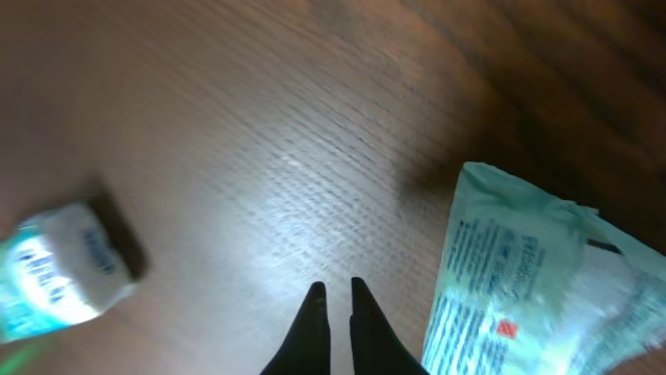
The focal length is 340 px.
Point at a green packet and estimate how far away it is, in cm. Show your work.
Position in the image: (66, 279)
Edges: (35, 215), (70, 325)
Span in the image = √((70 - 35)² + (325 - 215)²) = 115 px
True span ≈ 5.4 cm
Distance from the camera = focal length · true span / span in the image = 340 · 5.4 / 115 = 16.0 cm
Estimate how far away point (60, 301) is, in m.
0.152
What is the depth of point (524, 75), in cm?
10.6
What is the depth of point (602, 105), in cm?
10.3
